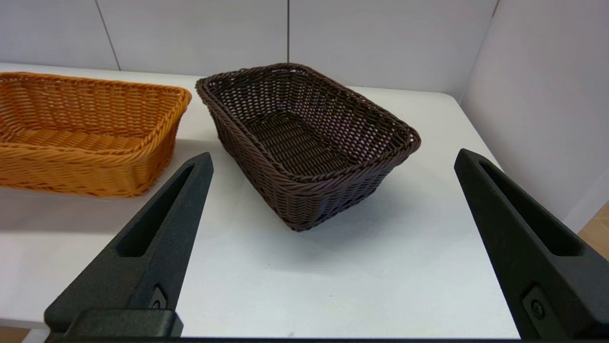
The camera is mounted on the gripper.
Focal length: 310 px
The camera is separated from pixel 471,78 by 66.5 centimetres.
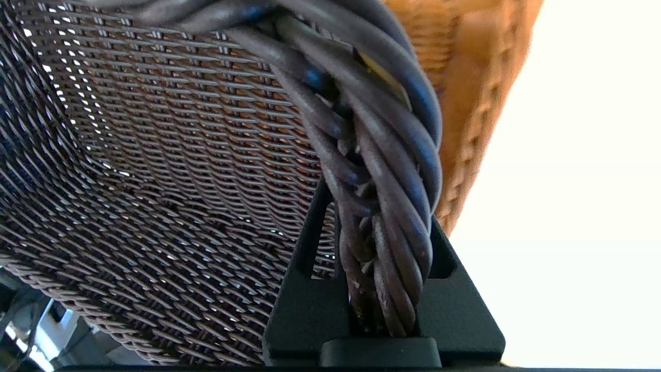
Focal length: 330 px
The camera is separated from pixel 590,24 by 23.2 centimetres.
